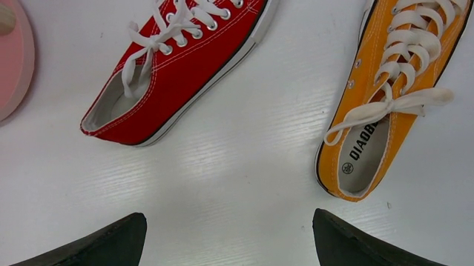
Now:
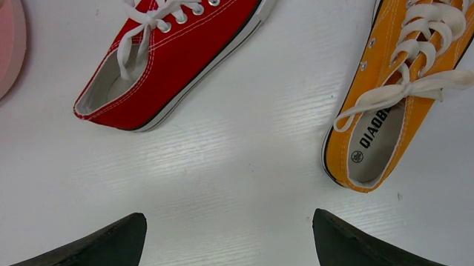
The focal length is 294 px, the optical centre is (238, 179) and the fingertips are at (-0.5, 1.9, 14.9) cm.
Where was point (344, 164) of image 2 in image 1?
[335, 176]
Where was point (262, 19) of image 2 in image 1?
[257, 41]
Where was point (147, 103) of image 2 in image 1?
[149, 120]
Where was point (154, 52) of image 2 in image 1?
[157, 73]
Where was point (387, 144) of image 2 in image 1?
[375, 155]
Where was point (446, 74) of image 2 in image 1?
[426, 92]
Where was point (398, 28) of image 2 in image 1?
[381, 50]
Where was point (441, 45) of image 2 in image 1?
[420, 66]
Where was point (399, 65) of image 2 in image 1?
[382, 84]
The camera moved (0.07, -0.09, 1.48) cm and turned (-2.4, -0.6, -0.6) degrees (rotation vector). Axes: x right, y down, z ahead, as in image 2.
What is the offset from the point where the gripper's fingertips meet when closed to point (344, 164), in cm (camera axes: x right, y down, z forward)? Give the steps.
Match in image 1: (335, 176)
Lens distortion: small
With the camera's turn undone = (335, 176) rotated by (2.4, 0.6, 0.6) degrees = (339, 165)
Shift in x = 339 - 344 = -5 px, too small to triangulate
Depth ~ 22.6 cm
Right of the camera = (x - centre x) * depth / focal length = (344 - 238) * 22.6 / 294 = 8.1 cm
Down from the camera = (y - centre y) * depth / focal length = (164 - 179) * 22.6 / 294 = -1.2 cm
From the fingertips = (right, down, depth) - fingertips = (8.1, -1.2, 22.6) - (-0.5, 1.9, 14.9) = (8.6, -3.1, 7.7) cm
Between the fingers? no
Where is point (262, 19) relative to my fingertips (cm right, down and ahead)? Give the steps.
Match in image 1: (257, 41)
Lens distortion: small
With the camera's turn undone = (257, 41) rotated by (2.4, 0.6, 0.6) degrees = (262, 26)
Shift in y = 26 - 19 = 7 px, too small to triangulate
Depth ~ 27.4 cm
Right of the camera ~ 2.3 cm
Down from the camera ~ -15.1 cm
From the fingertips = (right, down, depth) - fingertips = (2.3, -15.1, 27.4) - (-0.5, 1.9, 14.9) = (2.8, -17.0, 12.5) cm
Between the fingers? no
